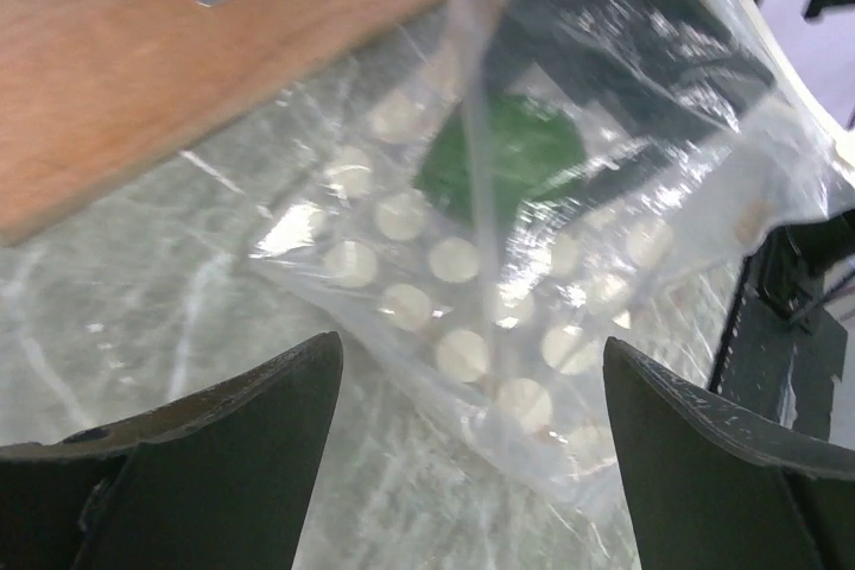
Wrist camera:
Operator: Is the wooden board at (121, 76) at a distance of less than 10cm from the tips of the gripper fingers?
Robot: No
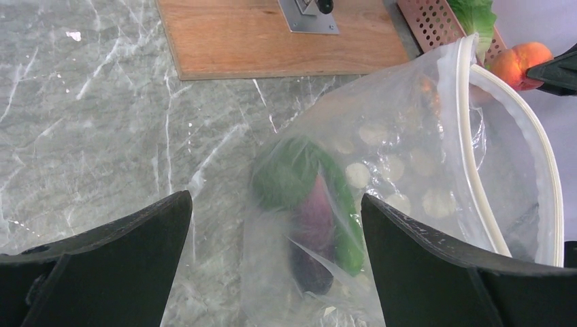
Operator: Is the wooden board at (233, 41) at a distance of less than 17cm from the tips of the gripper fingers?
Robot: No
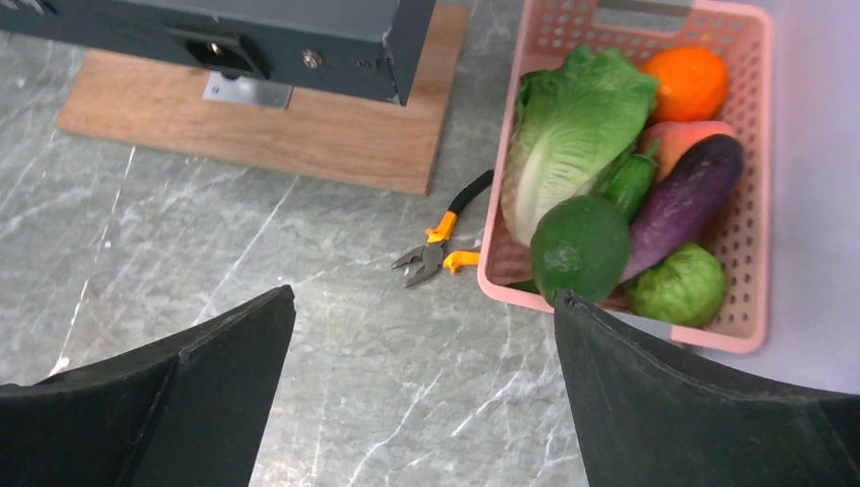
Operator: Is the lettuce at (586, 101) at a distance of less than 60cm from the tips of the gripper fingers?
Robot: Yes
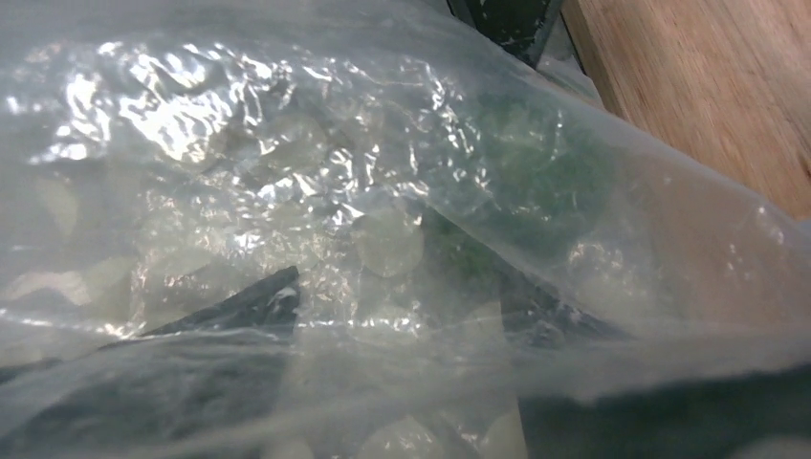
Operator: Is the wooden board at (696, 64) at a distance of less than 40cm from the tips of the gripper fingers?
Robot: Yes
